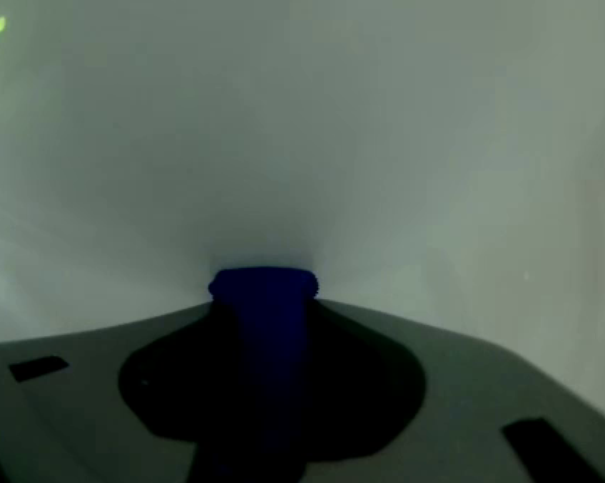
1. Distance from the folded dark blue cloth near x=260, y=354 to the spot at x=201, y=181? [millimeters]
83
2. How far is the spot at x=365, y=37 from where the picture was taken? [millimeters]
57
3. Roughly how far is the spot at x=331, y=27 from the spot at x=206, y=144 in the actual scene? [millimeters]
65
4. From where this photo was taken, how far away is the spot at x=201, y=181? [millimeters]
78
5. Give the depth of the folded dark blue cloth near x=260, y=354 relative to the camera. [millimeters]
98
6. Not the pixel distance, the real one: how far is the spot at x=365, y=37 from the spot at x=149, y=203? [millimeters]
112
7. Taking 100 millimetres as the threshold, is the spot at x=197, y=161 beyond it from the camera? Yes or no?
No.
